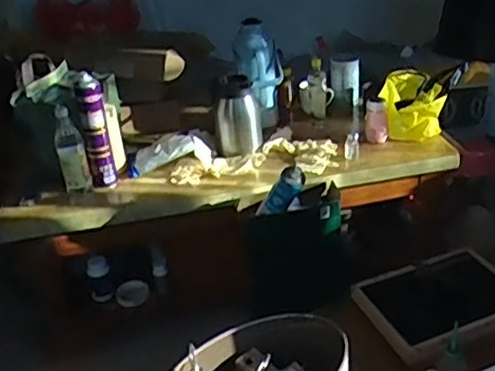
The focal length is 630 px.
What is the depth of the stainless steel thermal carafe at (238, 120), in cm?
187.0
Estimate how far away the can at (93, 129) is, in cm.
166.2
